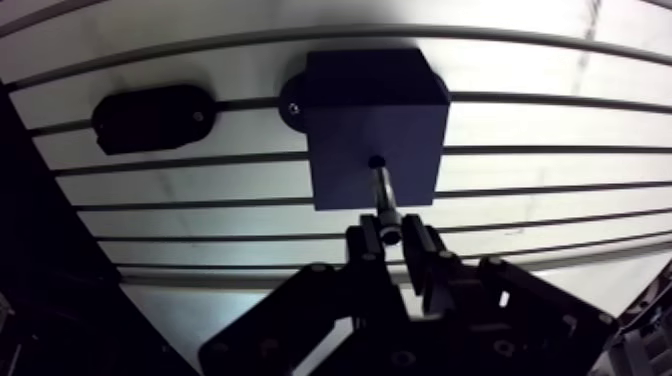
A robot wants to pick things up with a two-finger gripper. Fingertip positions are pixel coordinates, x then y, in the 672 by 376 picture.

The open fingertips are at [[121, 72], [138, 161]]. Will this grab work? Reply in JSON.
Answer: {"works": true}

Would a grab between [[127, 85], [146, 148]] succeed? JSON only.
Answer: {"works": true}

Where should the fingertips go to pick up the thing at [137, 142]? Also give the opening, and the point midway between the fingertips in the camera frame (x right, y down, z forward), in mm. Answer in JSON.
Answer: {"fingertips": [[141, 75], [168, 154]], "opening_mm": 72, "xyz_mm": [-124, -56, 263]}

